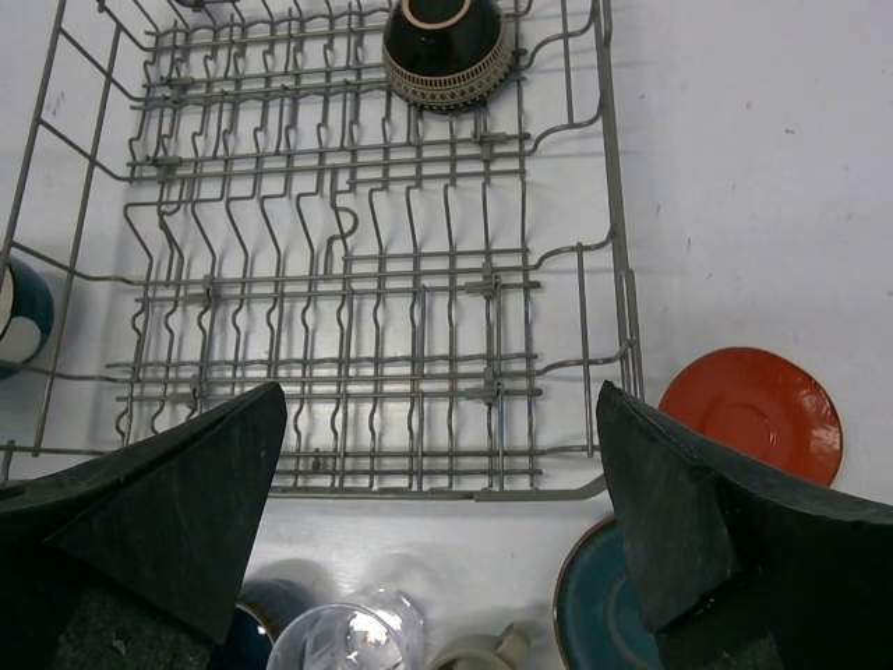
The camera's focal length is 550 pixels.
Q: As seen in the frame, should the dish rack seen at (240, 217) be carried up or down to reach the orange-red plate seen at (743, 397)?
Options: up | down
A: down
Q: Which is it in the photo: is the dish rack seen at (240, 217) to the left or to the right of the blue mug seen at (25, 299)?
Options: right | left
A: right
Q: What horizontal direction, left or right, takes the orange-red plate seen at (743, 397) to the dish rack seen at (240, 217) in this picture?
Options: right | left
A: left
